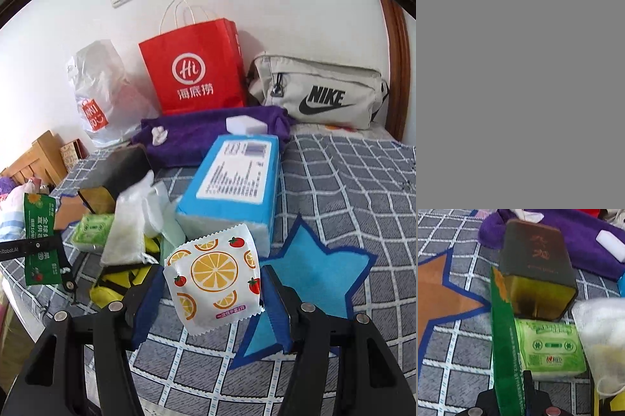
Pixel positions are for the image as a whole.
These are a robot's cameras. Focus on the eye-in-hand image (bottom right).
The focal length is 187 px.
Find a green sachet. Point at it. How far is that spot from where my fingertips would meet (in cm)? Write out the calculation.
Where the fingertips would meet: pixel (511, 377), depth ≈ 13.1 cm
Green sachet: pixel (508, 361), depth ≈ 7.8 cm
Forward = object depth - fingertip depth = 7.8 - 13.1 = -5.3 cm
Right of the fingertips ≈ -0.2 cm
Down from the fingertips ≈ -2.1 cm
Total distance = √(forward² + right² + down²) = √((-5.3)² + (-0.2)² + (-2.1)²) = 5.7 cm
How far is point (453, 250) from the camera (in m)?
0.246
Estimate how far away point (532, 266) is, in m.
0.170
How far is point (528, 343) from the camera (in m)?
0.164
